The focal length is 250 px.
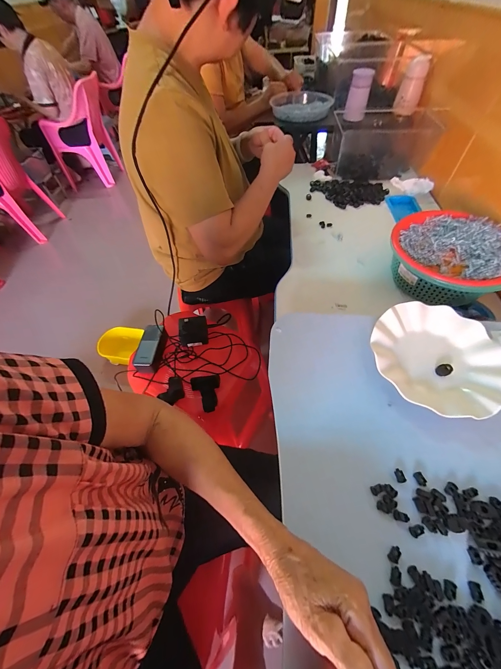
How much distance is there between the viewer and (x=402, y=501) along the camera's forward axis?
29.8 cm

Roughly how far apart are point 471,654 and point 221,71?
162.1cm

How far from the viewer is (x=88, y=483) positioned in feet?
0.71

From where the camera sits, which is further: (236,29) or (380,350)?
(236,29)

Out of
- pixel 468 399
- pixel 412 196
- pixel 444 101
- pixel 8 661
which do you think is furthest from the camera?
pixel 444 101

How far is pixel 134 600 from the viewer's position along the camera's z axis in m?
0.26

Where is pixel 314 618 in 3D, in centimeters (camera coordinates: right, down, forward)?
(5.2, 22.9, 20.5)

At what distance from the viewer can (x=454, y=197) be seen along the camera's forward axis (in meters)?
0.77

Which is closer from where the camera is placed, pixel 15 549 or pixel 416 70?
pixel 15 549

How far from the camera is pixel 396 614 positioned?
0.818 ft

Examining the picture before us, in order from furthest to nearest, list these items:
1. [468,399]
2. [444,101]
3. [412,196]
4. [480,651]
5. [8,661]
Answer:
1. [444,101]
2. [412,196]
3. [468,399]
4. [480,651]
5. [8,661]

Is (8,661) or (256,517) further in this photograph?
(256,517)

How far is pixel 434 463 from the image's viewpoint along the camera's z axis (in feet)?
1.05

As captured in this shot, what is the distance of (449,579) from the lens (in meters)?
0.26

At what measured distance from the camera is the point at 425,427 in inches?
13.54

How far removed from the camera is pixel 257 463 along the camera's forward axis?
49.4cm

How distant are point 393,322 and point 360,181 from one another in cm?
66.5

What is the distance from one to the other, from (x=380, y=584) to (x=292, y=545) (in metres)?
0.11

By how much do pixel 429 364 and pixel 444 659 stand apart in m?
0.31

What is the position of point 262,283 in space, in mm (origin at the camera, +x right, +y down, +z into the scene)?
(33, -144, 725)

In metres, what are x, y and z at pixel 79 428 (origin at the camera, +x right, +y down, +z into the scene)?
(-0.151, 0.082, 0.224)

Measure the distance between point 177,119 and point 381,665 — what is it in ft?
2.46

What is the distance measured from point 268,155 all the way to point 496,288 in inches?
21.04
